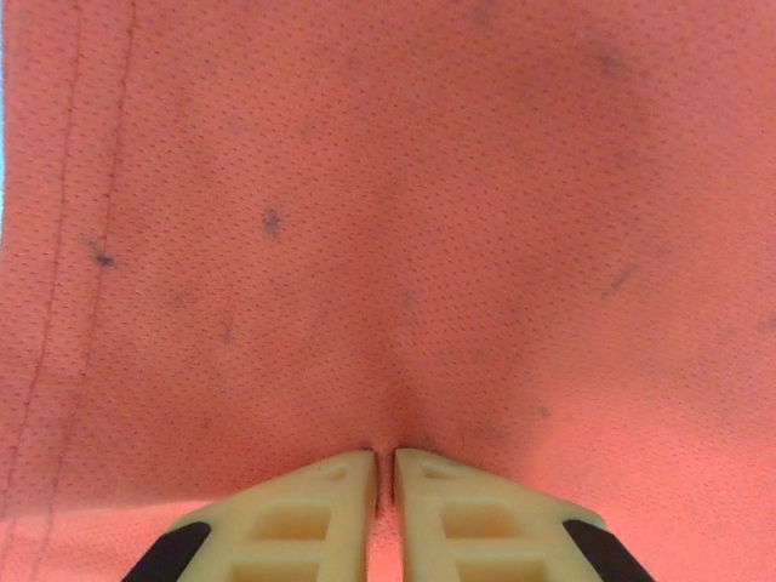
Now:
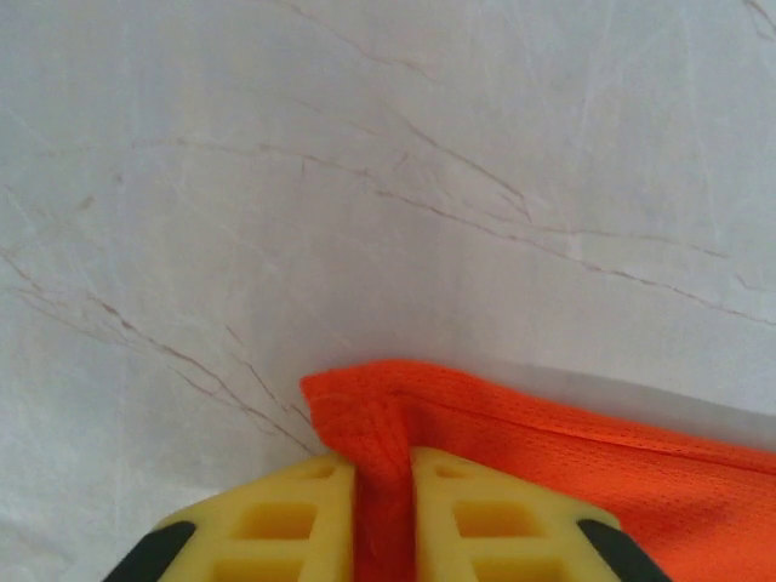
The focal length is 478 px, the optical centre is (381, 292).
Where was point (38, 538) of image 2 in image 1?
out of view
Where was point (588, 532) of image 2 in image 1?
on the gripper
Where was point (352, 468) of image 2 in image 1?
on the gripper
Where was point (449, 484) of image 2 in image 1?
on the gripper
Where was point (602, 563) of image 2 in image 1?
on the gripper
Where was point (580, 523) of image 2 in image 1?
on the gripper
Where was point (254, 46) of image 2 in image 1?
out of view
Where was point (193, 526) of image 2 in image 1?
on the gripper
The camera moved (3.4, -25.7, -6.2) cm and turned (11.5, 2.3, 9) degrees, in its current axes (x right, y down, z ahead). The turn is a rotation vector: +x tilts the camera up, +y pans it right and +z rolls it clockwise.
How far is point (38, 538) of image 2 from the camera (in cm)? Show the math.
Same point in image 1: out of view, so can't triangulate
Estimated depth ≈ 9.3 cm
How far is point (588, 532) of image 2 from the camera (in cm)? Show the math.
Same point in image 1: it moves with the camera, so can't triangulate
Estimated depth ≈ 6.1 cm
